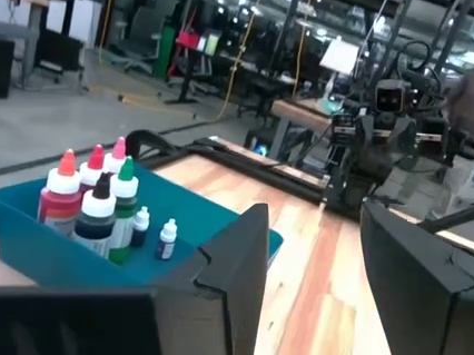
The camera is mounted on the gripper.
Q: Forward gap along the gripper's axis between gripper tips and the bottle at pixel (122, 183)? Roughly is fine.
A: roughly 24 centimeters
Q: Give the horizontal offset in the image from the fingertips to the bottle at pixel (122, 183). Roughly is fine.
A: left: 18 centimeters
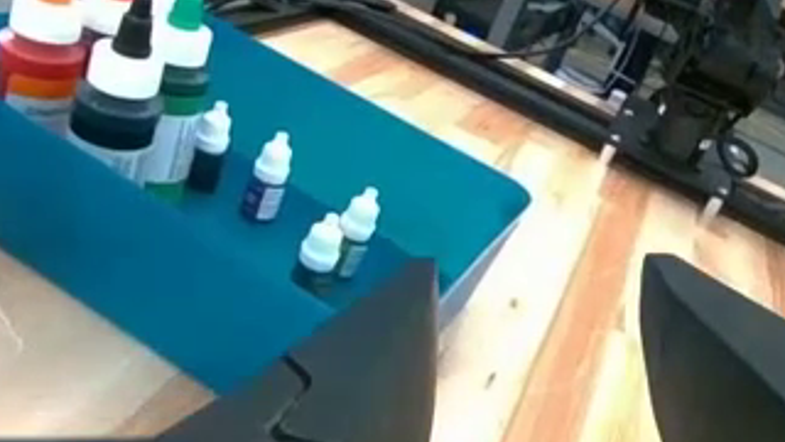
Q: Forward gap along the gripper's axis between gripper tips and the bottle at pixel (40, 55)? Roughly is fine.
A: roughly 22 centimeters
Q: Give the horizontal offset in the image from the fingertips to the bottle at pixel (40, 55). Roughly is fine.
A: left: 19 centimeters
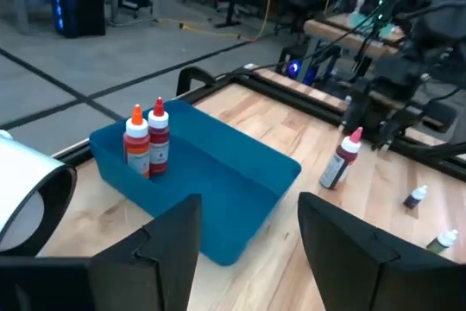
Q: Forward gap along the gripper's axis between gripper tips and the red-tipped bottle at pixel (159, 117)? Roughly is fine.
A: roughly 28 centimeters
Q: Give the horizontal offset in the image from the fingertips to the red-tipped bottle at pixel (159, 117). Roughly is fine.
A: left: 10 centimeters
